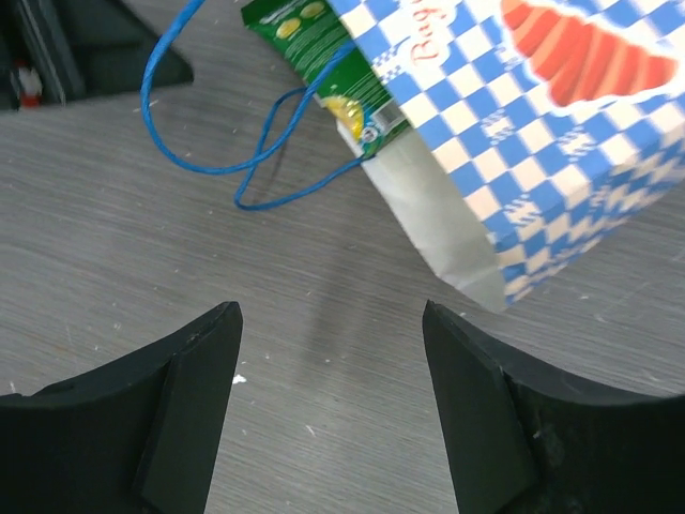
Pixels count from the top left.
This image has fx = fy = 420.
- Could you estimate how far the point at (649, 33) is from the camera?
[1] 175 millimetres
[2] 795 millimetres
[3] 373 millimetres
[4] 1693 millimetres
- 1
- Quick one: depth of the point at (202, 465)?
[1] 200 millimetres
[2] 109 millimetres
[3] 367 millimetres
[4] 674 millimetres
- 2
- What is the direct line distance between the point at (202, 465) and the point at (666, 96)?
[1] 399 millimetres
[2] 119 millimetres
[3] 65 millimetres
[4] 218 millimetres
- 4
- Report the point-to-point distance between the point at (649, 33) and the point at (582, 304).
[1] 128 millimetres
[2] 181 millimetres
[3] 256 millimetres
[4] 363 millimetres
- 2
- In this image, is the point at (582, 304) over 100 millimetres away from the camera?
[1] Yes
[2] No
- 1
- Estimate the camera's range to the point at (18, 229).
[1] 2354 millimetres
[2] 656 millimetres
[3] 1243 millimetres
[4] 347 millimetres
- 4
